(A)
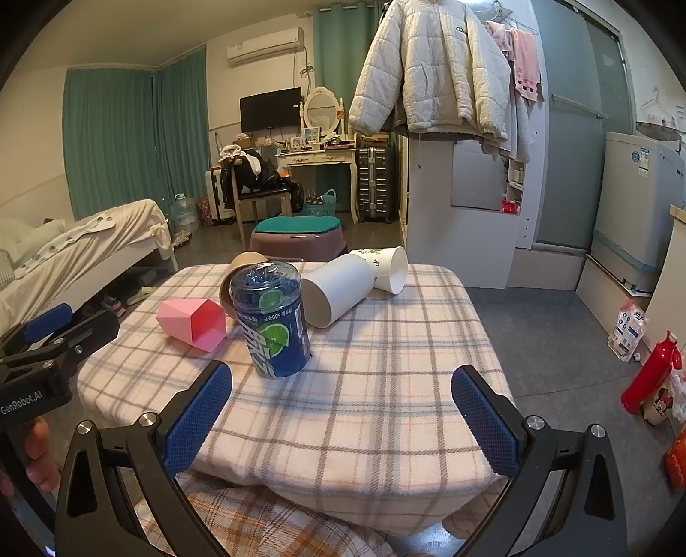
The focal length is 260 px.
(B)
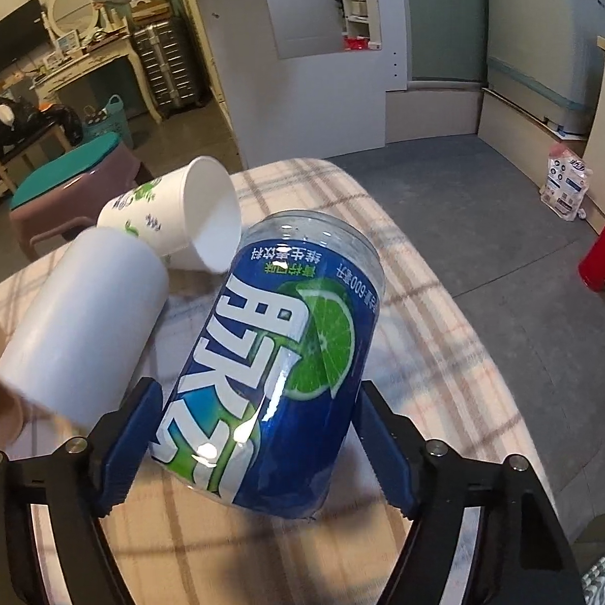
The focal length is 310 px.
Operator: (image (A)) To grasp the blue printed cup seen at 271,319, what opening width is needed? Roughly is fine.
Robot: 64 millimeters
